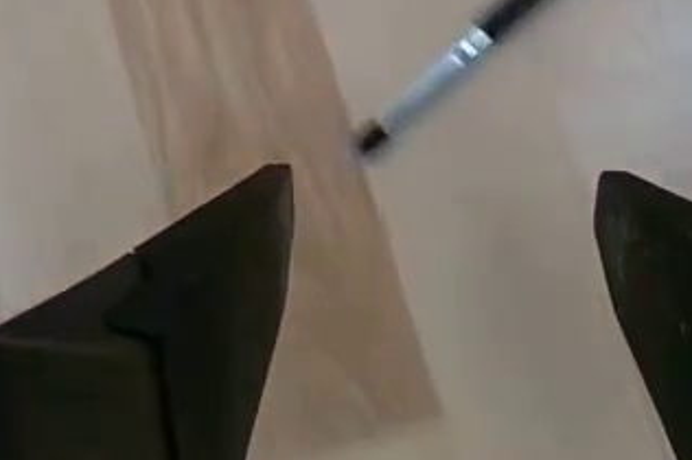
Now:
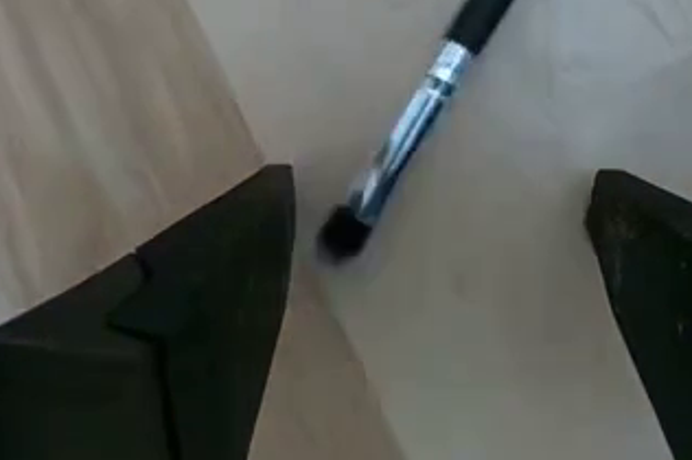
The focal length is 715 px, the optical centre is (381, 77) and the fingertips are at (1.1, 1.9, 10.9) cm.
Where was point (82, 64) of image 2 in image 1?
[226, 18]
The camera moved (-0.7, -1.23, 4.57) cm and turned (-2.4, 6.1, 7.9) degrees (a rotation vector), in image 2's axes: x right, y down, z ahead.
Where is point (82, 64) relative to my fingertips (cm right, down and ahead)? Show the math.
In image 1: (226, 18)
Lens distortion: small
Corrected for the turn = (226, 18) rotated by (2.4, -6.1, -7.9) degrees = (134, 14)
Parallax in x = 134 - 82 = 52 px
Pixels from centre = 134 - 381 = -247 px
Depth = (focal length * move right - pixels from centre * move ahead) / parallax = (715 * (-0.7) - (-247) * 4.57) / 52 = (-500.5 - (-1128.79)) / 52 = 628.29 / 52 = 12.1 cm
Right of the camera = (x - centre x) * depth / focal length = (82 - 381) * 12.1 / 715 = -5.1 cm
Down from the camera = (y - centre y) * depth / focal length = (64 - 77) * 12.1 / 715 = -0.2 cm
From the fingertips = (right, down, depth) - fingertips = (-5.1, -0.2, 12.1) - (1.1, 1.9, 10.9) = (-6.2, -2.1, 1.2) cm
Would the fingertips close on that exact spot? no
